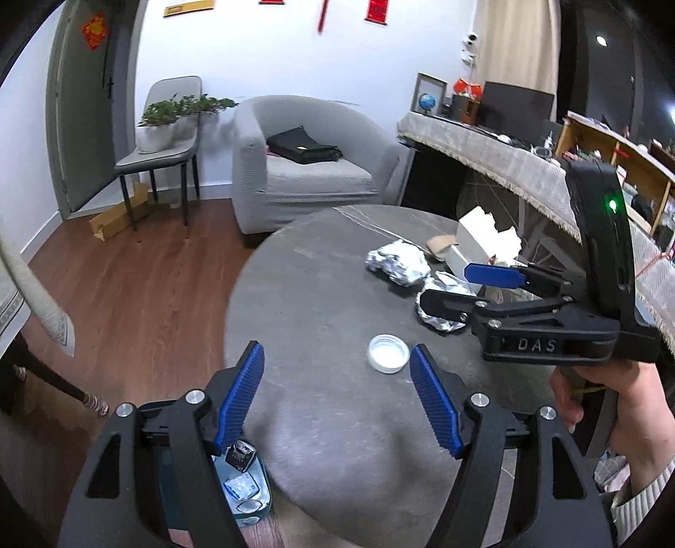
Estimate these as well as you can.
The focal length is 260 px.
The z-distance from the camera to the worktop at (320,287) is 9.6 inches.
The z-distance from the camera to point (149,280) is 34.7 inches.
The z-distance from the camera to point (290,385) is 6.4 inches.
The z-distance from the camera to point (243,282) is 9.1 inches.
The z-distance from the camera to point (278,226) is 42.1 inches.
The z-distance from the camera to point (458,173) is 59.0 inches.
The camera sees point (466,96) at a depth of 48.9 inches.
